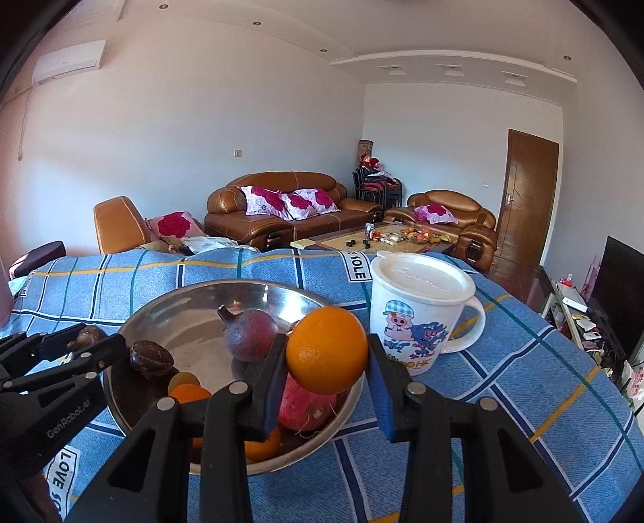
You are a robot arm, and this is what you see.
Input: depth from camera for the white lidded cartoon mug
Say it as you would aloud.
Output: eighteen centimetres
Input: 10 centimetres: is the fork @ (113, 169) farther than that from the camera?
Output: not in this picture
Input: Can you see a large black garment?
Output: no
Input: Compute the depth of the steel bowl @ (181, 306) in camera coordinates. Say it as you would aloud.
Output: twenty-five centimetres
Input: Where in the image can you see a purple pomegranate?
Output: (250, 334)
Input: Estimate depth: the point at (496, 269). Say it as you would aloud.
Output: two hundred eighty-six centimetres
Input: Estimate the distance that separates the point at (300, 188) and the point at (244, 73). Say it as you would aloud.
Output: one hundred sixty-nine centimetres
Input: What's the distance to the dark brown fruit @ (151, 357) from the camera position? Say it as you would aloud.
Output: sixteen centimetres
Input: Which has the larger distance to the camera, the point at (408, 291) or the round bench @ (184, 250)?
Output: no round bench in this image
